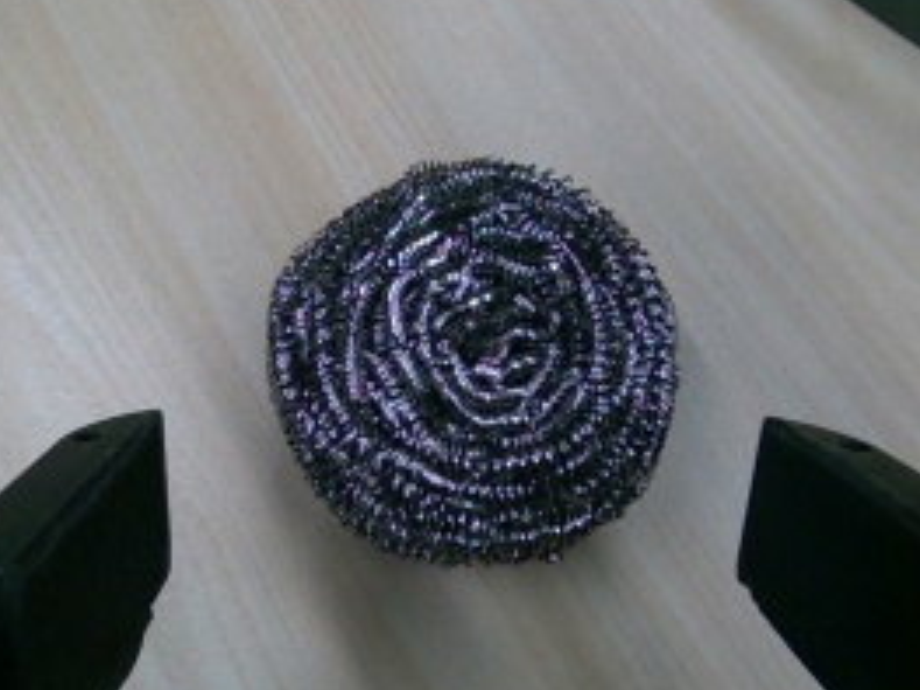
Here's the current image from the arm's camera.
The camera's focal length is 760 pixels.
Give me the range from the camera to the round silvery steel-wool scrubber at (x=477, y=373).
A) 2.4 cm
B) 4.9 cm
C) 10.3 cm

C

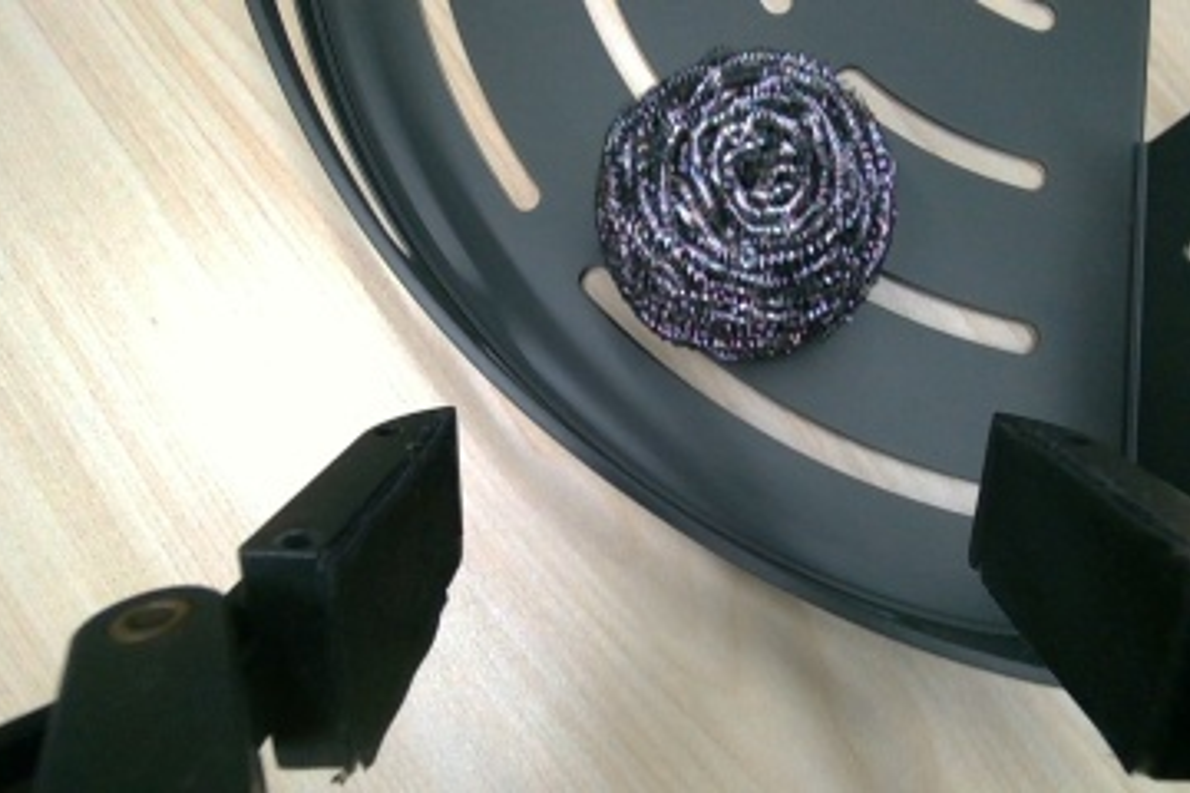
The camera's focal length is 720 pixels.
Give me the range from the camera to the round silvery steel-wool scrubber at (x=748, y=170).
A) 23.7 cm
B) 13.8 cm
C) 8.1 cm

B

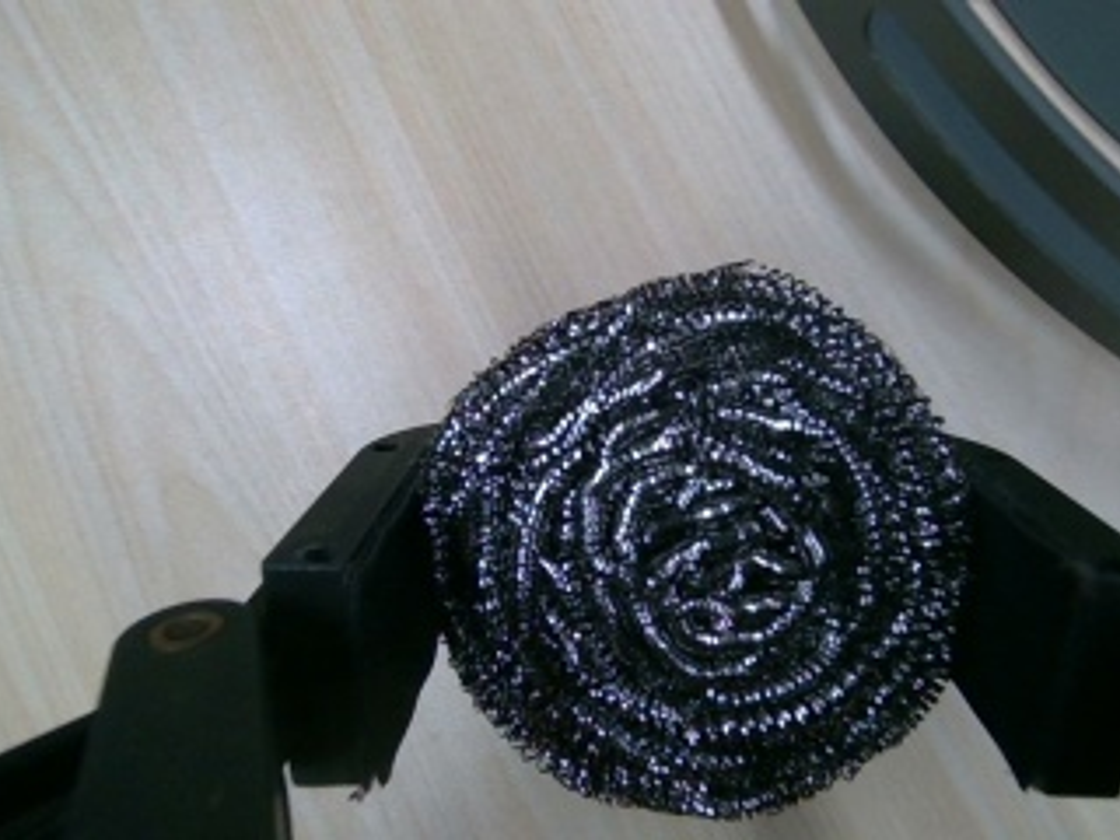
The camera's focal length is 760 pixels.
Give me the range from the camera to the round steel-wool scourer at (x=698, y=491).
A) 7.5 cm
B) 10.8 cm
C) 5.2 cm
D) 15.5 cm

A

